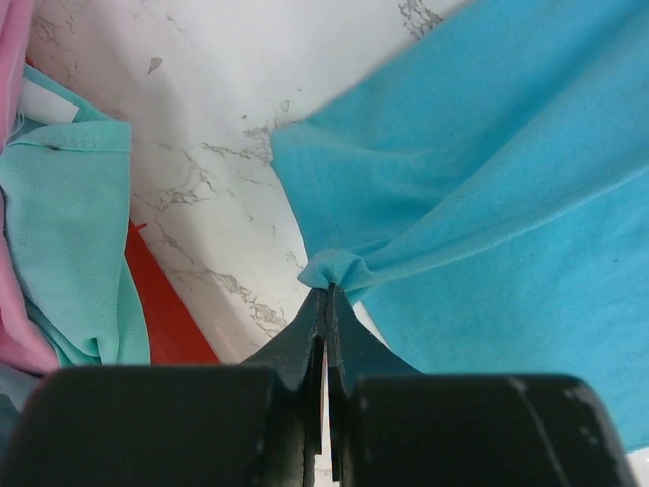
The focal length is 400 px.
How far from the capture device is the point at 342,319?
0.357 feet

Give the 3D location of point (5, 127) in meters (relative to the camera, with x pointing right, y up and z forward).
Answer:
(-0.134, 0.049, 0.163)

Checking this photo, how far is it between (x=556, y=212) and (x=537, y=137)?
3.7 centimetres

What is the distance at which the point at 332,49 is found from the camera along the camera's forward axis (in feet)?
0.726

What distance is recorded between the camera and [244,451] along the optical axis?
0.030m

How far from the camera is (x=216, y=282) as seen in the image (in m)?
0.270

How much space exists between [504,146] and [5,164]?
0.221m

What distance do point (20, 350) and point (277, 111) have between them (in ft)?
0.594

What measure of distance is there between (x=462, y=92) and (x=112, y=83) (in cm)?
20.9

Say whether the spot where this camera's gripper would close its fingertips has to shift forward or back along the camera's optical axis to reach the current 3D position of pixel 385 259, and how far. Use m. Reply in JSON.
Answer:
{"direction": "forward", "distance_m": 0.028}

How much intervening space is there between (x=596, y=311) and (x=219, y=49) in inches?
10.84

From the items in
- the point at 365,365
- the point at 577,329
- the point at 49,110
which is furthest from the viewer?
the point at 577,329

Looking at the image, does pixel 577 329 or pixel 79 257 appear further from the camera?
pixel 577 329

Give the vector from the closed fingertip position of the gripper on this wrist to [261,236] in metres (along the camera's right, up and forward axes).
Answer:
(-0.043, 0.024, 0.108)

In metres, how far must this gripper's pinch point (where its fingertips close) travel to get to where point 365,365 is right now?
0.072

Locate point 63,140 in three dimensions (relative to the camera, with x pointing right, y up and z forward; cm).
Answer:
(-11.7, 4.6, 17.2)

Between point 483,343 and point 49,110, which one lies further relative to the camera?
point 483,343

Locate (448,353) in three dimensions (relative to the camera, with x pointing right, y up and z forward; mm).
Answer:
(77, -71, 258)

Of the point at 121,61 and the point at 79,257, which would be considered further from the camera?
the point at 121,61

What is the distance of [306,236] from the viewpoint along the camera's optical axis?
23.0 centimetres

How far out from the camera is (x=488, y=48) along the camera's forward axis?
207 millimetres

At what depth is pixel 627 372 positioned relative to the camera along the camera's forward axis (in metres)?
0.250

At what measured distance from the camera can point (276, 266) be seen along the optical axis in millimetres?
262

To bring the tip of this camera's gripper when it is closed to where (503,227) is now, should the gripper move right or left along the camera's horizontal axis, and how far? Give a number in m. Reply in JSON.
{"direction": "right", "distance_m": 0.083}

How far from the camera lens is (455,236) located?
0.613ft

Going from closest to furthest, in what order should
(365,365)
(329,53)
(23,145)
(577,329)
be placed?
(365,365) → (23,145) → (329,53) → (577,329)

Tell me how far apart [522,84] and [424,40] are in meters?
0.057
